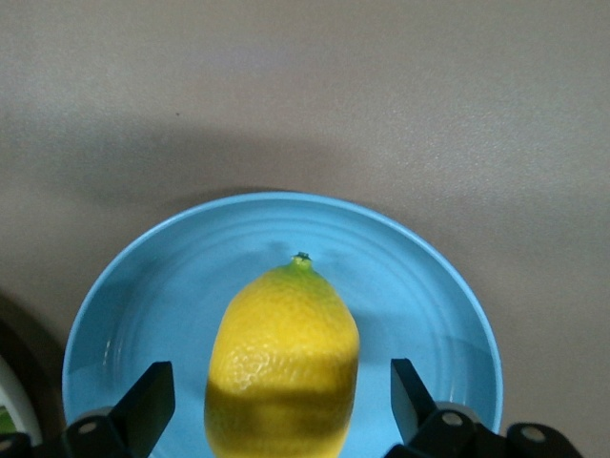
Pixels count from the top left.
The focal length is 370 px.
How far is the lemon from the end of the gripper fingers? 45 mm
